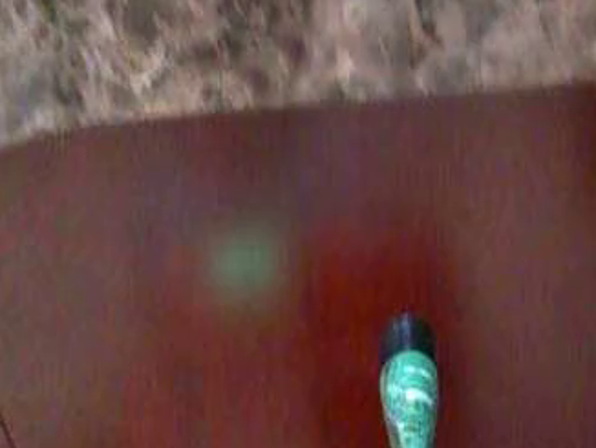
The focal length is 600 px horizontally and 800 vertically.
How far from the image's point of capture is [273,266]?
18.96 inches

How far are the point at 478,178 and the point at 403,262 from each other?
77mm

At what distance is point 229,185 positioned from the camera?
46.5 centimetres

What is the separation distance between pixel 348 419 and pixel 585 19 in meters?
0.318

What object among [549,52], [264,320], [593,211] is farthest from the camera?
[264,320]

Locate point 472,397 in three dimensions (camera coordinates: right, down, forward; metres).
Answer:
(0.151, 0.112, 0.492)

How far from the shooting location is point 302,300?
1.600ft

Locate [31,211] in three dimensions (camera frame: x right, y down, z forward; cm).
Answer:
(-20.7, -0.6, 50.5)

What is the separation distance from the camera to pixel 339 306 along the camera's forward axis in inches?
19.01

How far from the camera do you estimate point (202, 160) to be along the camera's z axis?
462 millimetres

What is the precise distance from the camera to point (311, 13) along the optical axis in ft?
1.181

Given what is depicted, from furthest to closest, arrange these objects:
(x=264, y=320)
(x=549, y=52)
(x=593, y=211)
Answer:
(x=264, y=320) > (x=593, y=211) > (x=549, y=52)

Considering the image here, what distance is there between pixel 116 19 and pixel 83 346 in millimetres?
253

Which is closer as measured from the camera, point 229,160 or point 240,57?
point 240,57

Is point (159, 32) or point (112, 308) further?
point (112, 308)

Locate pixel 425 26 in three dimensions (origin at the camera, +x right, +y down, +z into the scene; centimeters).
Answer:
(7.5, -8.6, 34.7)

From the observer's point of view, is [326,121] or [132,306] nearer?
[326,121]

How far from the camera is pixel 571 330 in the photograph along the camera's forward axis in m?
0.450

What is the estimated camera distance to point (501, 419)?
0.495 m

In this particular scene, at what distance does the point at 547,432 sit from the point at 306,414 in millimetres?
215

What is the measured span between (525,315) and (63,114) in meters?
0.348

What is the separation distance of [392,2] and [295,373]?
10.33 inches

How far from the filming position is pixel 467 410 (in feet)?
1.632
